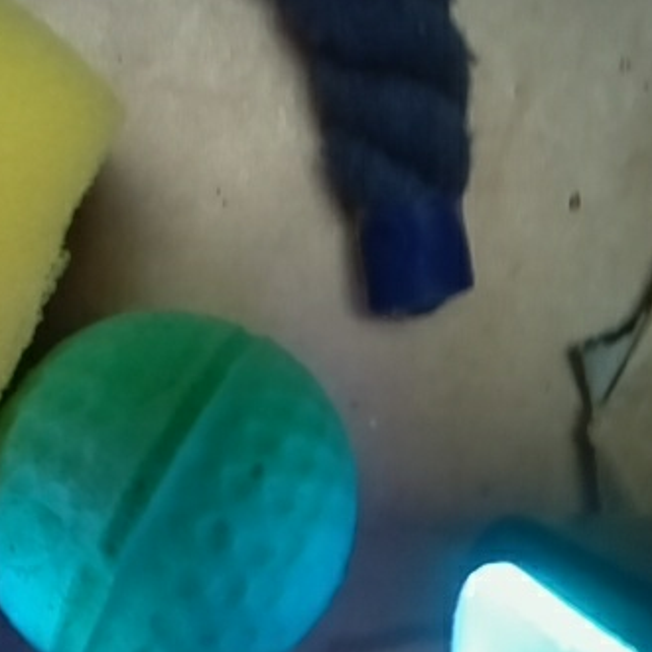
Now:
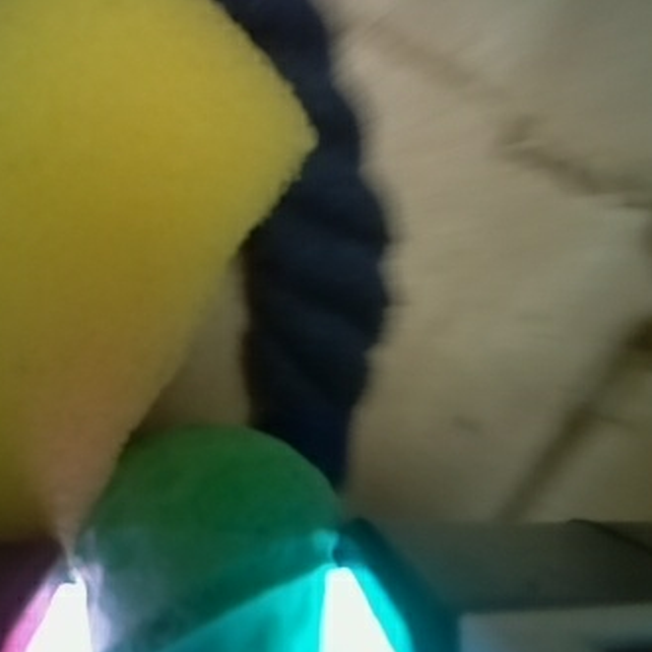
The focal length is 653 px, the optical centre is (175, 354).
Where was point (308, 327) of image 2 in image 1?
[383, 97]
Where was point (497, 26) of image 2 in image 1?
out of view
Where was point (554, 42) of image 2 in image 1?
out of view
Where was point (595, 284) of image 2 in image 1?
out of view
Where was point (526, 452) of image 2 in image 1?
out of view
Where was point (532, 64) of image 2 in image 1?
out of view
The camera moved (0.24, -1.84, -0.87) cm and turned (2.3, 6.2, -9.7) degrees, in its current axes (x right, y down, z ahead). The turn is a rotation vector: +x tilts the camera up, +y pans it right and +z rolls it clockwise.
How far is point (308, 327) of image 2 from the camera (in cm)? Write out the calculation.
Match in image 1: (383, 97)
Lens distortion: small
Without the rotation = (383, 97) rotated by (-2.3, -6.2, 9.7) degrees = (341, 165)
Disparity in y = 165 - 327 = -162 px
Pixels from centre = 165 - 354 = -189 px
Depth = (focal length * move down - pixels from centre * move ahead) / disparity = (653 * (-1.84) - (-189) * (-0.87)) / (-162) = (-1201.52 - 164.43) / (-162) = -1365.95 / (-162) = 8.4 cm
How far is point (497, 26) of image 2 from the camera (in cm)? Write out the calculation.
Match in image 1: out of view, so can't triangulate
Estimated depth ~ 8.0 cm
